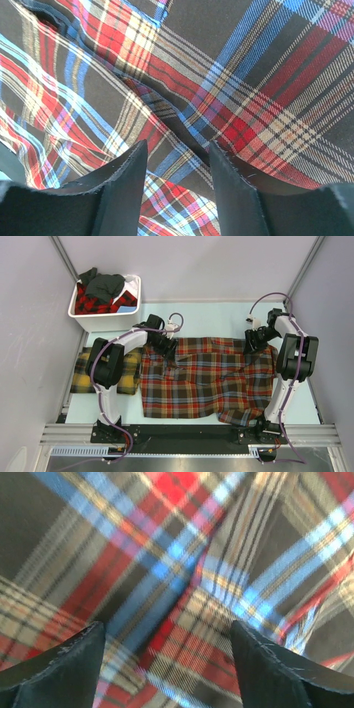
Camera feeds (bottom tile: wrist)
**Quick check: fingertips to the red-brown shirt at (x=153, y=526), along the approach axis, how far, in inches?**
1.2 inches.

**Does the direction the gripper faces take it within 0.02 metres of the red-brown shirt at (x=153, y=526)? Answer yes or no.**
No.

